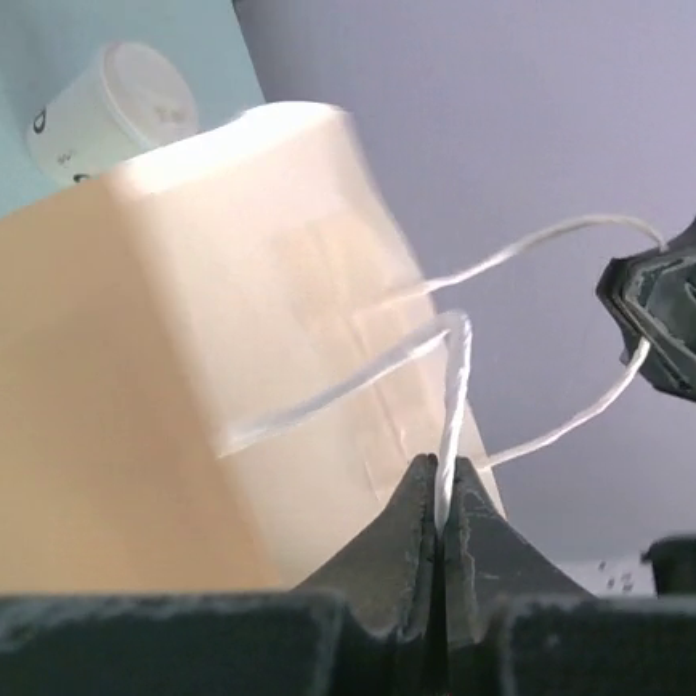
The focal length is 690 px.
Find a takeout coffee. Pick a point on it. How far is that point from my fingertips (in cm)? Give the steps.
Where the fingertips would meet: pixel (442, 470), depth ≈ 14.9 cm
Takeout coffee: pixel (108, 109), depth ≈ 49.3 cm
Ahead = object depth − fingertip depth = 49.3 − 14.9 = 34.4 cm
Right of the fingertips ≈ -24.5 cm
Down from the fingertips ≈ -21.8 cm
Distance = √(ahead² + right² + down²) = √(34.4² + (-24.5)² + (-21.8)²) = 47.5 cm
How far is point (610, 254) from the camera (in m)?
0.822
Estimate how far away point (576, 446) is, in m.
0.879
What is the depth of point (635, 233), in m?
0.806
